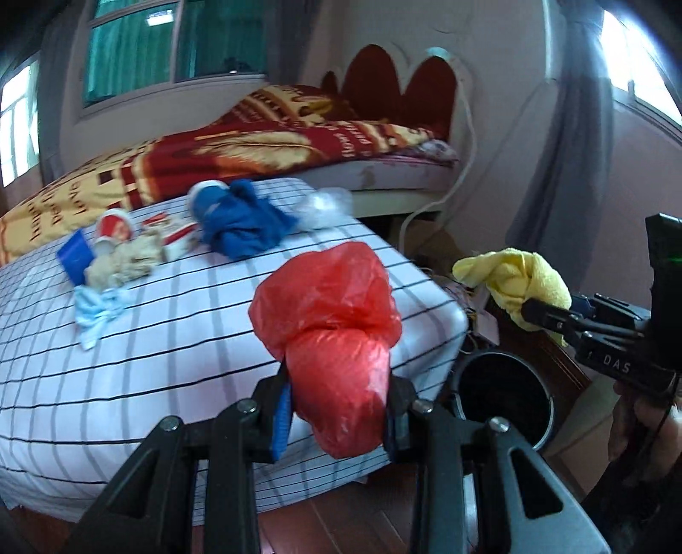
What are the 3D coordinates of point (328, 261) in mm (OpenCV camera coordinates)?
(-2, -13, 114)

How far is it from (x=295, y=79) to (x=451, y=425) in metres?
2.275

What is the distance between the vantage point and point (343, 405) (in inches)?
3.40

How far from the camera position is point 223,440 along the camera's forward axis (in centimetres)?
5.9

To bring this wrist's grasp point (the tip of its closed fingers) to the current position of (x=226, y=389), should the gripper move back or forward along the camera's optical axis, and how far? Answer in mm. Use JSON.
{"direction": "forward", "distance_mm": 34}

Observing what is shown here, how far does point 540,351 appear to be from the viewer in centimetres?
74.7

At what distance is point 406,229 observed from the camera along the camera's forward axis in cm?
104.5

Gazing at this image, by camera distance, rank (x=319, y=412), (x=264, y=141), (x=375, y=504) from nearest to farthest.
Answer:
(x=319, y=412) → (x=375, y=504) → (x=264, y=141)

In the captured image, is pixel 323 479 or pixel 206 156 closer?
pixel 323 479

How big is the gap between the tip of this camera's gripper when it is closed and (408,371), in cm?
10.7

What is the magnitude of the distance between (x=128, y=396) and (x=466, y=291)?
3.531 feet

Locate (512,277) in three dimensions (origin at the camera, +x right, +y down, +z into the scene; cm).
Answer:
(14.4, -1.1, 17.2)

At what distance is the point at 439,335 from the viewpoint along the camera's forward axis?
0.721 feet

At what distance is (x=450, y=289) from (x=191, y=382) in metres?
0.955

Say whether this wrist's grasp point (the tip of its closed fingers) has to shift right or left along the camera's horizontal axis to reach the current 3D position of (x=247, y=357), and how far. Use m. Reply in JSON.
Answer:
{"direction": "left", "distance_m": 0.066}

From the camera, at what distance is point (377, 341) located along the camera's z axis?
3.93 inches

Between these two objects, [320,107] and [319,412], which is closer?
[319,412]

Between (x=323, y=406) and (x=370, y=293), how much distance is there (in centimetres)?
4.8

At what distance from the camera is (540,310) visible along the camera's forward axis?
0.149m

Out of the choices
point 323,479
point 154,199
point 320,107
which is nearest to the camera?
point 323,479

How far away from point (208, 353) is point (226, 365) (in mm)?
21

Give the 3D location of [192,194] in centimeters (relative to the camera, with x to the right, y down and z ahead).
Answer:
(-20.9, -14.4, 32.8)

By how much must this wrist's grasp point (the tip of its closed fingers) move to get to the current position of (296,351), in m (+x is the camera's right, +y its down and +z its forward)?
(-0.014, -0.011, -0.032)

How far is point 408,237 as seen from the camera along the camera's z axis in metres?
1.062

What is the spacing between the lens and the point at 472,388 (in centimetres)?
51.8

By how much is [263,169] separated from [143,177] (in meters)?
0.301
